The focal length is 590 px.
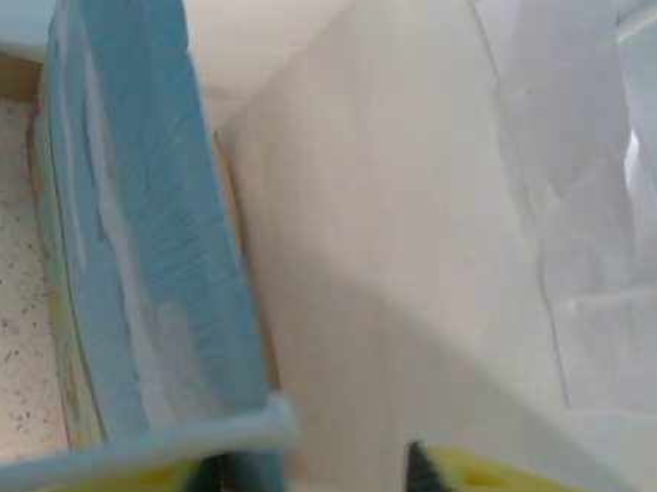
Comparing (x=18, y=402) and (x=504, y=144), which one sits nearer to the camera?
(x=504, y=144)

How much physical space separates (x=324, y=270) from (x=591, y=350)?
131 millimetres

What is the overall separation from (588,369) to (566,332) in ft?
0.04

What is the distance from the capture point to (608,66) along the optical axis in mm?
159

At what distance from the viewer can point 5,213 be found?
0.29 metres

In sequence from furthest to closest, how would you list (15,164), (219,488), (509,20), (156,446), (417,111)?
(15,164), (417,111), (509,20), (219,488), (156,446)

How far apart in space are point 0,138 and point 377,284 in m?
0.21

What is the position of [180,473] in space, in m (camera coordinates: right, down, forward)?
(-0.020, 0.030, 0.076)

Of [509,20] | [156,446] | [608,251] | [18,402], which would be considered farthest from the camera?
[18,402]

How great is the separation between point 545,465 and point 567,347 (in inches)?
1.51

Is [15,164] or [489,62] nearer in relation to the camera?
[489,62]

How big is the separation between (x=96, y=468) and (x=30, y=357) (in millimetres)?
255

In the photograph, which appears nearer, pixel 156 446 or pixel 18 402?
pixel 156 446

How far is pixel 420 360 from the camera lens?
0.733 ft

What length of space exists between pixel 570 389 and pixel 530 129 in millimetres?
79

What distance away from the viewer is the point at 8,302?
28.8 centimetres

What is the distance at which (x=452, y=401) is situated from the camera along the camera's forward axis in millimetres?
211

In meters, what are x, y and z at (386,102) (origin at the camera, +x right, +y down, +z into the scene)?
(0.022, -0.056, 0.230)

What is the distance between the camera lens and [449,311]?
21.1cm

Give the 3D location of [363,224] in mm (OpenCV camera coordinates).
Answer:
(15, -9, 247)

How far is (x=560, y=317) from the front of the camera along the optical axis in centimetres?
17.6

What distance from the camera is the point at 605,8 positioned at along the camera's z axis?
6.32 inches

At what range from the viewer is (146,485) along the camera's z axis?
7.3 cm
